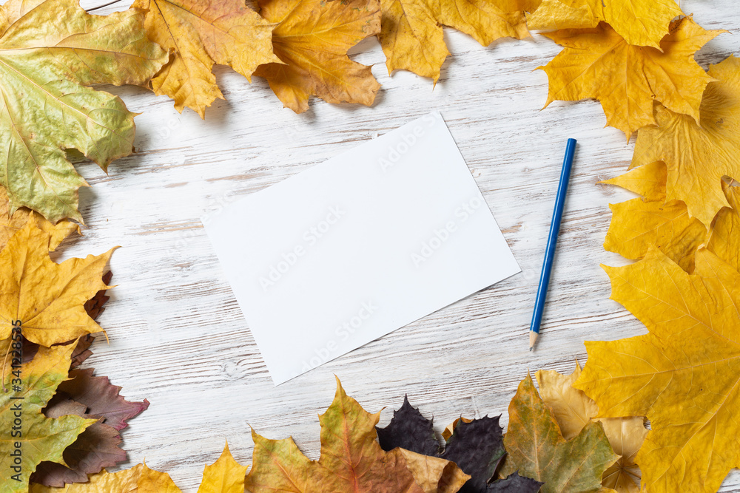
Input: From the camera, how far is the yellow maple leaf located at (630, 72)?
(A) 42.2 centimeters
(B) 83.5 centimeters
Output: A
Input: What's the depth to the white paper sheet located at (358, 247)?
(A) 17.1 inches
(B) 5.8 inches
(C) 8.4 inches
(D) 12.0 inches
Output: A
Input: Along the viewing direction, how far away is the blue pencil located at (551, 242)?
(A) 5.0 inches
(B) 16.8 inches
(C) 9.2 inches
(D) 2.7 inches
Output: B
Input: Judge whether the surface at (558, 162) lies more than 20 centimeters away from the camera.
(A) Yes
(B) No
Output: A
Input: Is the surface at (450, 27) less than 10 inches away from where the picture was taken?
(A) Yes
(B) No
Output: B
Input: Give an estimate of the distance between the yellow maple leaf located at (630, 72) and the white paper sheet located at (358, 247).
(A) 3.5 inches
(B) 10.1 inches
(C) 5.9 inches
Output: B
